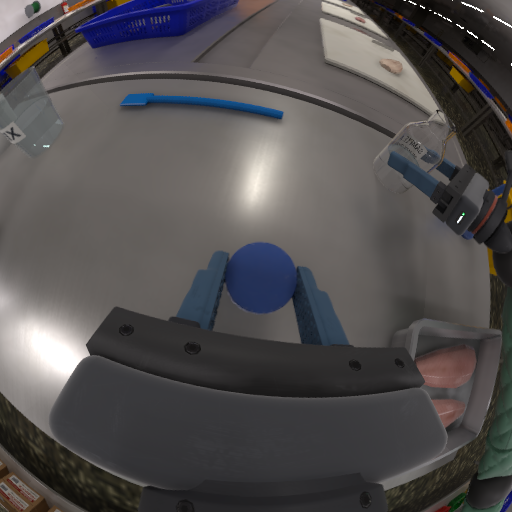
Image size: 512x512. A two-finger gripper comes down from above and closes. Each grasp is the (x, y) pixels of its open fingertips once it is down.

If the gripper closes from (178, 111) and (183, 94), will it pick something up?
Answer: Yes

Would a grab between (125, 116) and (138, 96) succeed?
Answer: No

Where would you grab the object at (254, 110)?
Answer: [[190, 114], [200, 93]]

